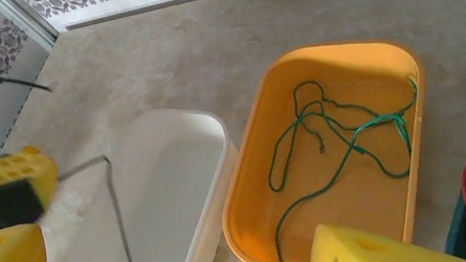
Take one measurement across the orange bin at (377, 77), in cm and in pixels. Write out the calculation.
Real size: about 16.1 cm
Edge pixels: (240, 152), (417, 169)
Size in the image = sqrt((417 - 240)^2 + (169 - 152)^2) = 178 px
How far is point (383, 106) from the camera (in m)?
0.44
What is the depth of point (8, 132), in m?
0.89
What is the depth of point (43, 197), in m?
0.33
